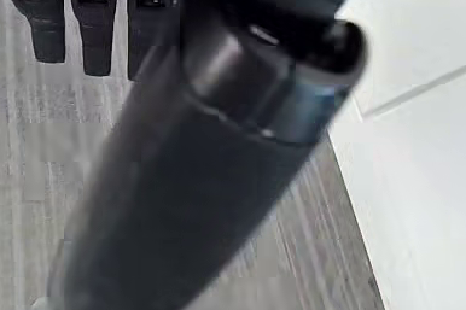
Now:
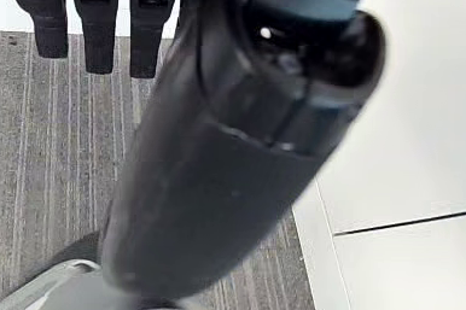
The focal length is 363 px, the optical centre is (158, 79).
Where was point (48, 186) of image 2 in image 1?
[104, 88]
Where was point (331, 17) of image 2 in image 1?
on the gripper
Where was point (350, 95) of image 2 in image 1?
on the gripper
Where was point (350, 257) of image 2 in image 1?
[379, 111]
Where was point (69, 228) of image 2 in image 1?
hidden
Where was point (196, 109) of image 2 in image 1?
on the gripper
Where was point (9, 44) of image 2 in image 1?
out of view
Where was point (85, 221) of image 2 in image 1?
hidden
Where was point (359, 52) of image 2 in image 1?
on the gripper
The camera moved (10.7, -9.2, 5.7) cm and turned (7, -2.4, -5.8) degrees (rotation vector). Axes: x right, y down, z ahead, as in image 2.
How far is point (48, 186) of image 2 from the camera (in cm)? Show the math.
In image 1: (104, 88)
Lens distortion: small
With the camera's turn undone = (104, 88) rotated by (-7, 2.4, 5.8) degrees = (116, 128)
Disparity in x = 116 - 48 = 68 px
Pixels from centre = 116 - 158 = -42 px
Depth = (focal length * move right - pixels from centre * move ahead) / disparity = (363 * 10.7 - (-42) * 5.7) / 68 = (3884.1 - (-239.4)) / 68 = 4123.5 / 68 = 60.6 cm
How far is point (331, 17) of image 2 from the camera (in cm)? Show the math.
In image 1: it moves with the camera, so can't triangulate
Depth by eye ~ 5.9 cm
